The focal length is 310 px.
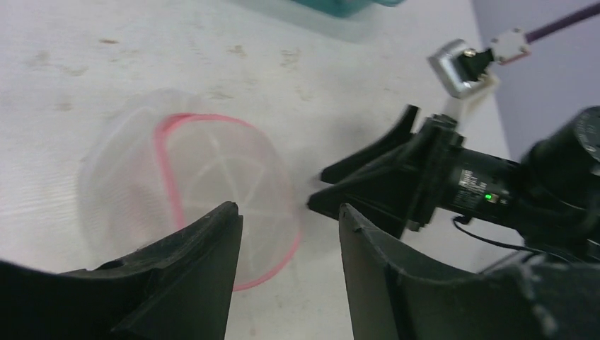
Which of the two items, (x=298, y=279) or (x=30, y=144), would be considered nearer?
(x=30, y=144)

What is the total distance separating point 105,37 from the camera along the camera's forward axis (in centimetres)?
26.8

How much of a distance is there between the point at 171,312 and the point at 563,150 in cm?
24.4

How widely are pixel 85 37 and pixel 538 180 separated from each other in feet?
1.24

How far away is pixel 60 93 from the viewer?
24.4cm

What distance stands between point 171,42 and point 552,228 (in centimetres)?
37.0

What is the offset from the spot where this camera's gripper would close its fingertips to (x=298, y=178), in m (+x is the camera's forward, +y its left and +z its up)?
(0.203, -0.006, 0.012)

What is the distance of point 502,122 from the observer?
65.3cm

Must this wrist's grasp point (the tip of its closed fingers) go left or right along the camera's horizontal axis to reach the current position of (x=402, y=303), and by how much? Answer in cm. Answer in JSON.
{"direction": "right", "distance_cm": 2.5}

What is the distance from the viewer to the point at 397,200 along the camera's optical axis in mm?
236

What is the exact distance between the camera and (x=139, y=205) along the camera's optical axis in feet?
0.75

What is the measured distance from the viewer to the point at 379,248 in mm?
88

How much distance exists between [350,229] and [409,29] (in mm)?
515

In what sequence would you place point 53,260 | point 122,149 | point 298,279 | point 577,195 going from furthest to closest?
point 298,279 > point 122,149 > point 53,260 > point 577,195

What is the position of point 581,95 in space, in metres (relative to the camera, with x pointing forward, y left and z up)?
(0.574, -0.537, 0.148)

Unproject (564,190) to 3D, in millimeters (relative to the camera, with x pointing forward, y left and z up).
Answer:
(206, -182, -12)

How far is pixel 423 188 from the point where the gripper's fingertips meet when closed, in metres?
0.12

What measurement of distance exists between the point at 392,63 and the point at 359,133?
0.496 feet

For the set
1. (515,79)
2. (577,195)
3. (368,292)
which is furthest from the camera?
(515,79)

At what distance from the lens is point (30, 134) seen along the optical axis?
0.755 feet

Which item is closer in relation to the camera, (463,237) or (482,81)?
(482,81)

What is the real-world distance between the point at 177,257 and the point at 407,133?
27.1 centimetres

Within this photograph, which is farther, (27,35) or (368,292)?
(27,35)

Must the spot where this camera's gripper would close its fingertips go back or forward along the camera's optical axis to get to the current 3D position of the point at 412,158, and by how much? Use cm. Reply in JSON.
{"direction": "forward", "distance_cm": 7.1}

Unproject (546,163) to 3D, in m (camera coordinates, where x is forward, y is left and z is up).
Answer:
(0.210, -0.173, 0.007)

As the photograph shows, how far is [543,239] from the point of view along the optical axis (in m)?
0.24

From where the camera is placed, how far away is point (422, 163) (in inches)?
8.62
